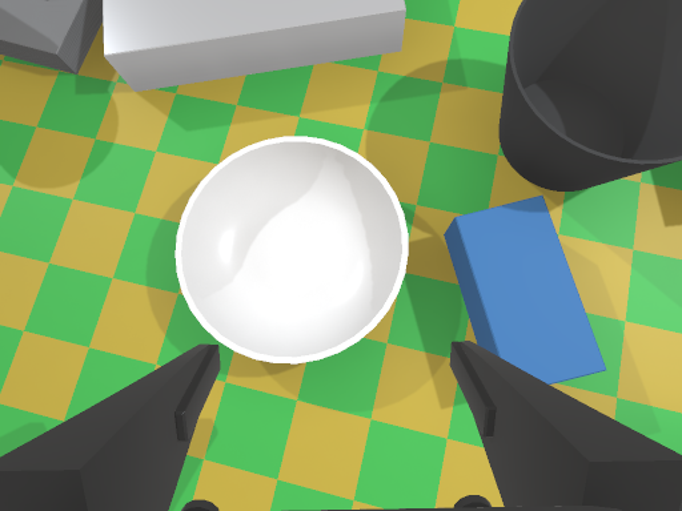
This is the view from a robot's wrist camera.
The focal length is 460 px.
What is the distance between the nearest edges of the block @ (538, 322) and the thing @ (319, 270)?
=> 0.9 inches
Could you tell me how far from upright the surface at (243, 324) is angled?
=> 44 degrees
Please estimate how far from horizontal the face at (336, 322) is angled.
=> 42 degrees
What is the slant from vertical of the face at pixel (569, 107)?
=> 90 degrees
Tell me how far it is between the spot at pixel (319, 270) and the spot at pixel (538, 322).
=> 4.3 inches
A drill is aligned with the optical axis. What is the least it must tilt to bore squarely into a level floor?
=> 13 degrees
